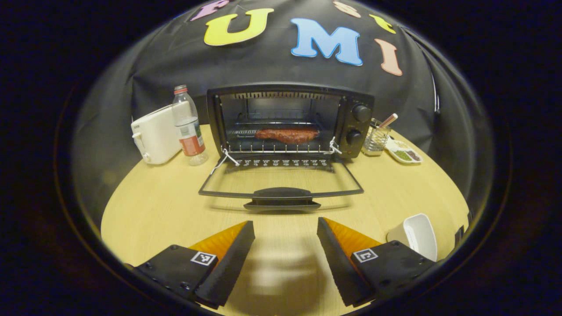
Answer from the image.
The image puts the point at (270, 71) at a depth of 0.485 meters.
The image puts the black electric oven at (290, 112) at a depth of 0.530 meters.
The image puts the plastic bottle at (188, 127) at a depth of 0.278 meters.
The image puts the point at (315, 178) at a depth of 0.305 meters.
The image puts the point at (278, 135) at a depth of 0.348 meters.
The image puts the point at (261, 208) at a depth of 0.210 meters.
